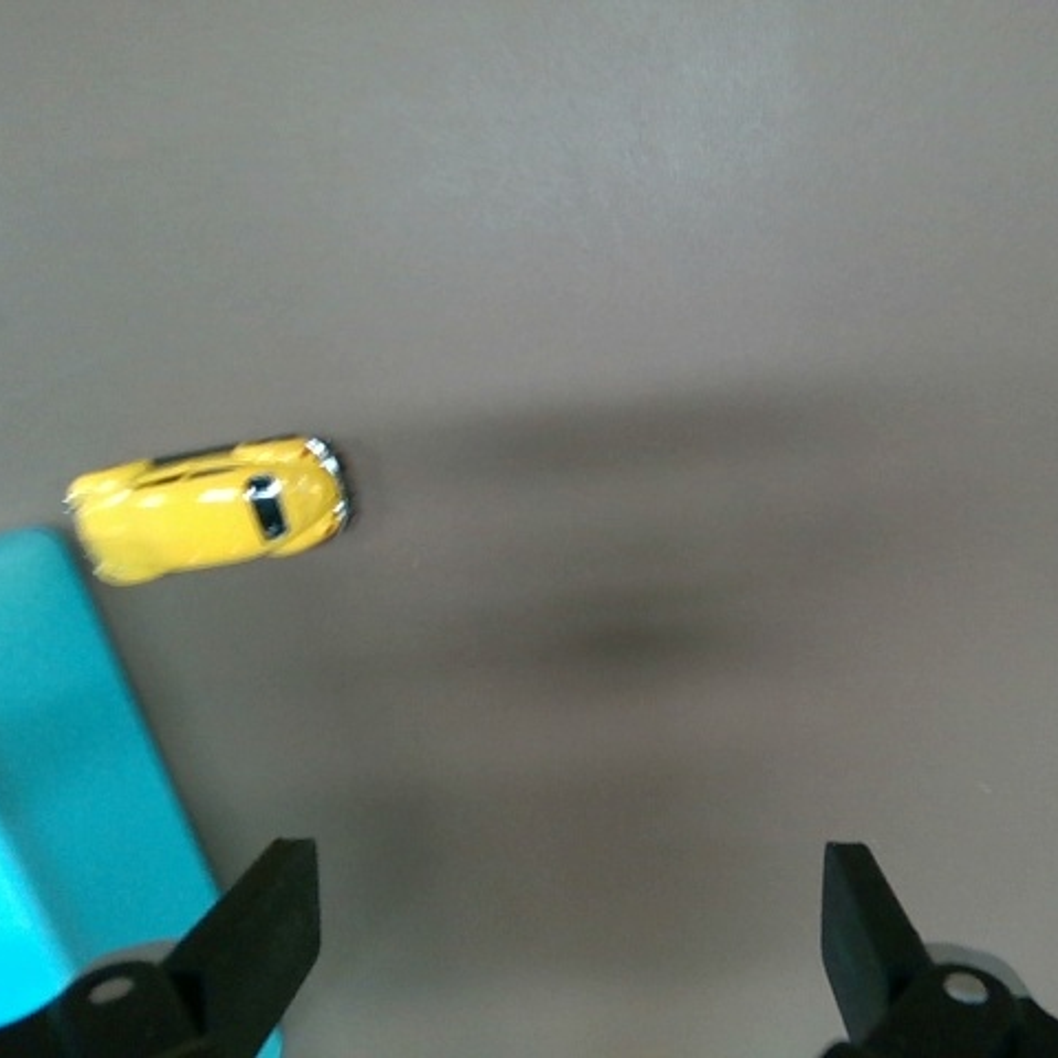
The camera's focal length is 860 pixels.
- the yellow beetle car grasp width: 46 mm
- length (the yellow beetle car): 106 mm
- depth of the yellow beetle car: 331 mm
